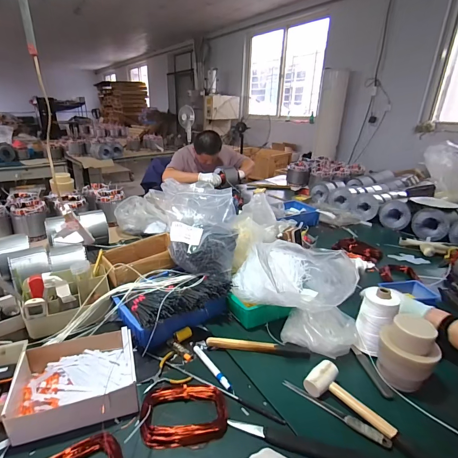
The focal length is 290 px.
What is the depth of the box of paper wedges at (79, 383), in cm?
65.9
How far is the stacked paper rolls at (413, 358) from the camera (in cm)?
65.6
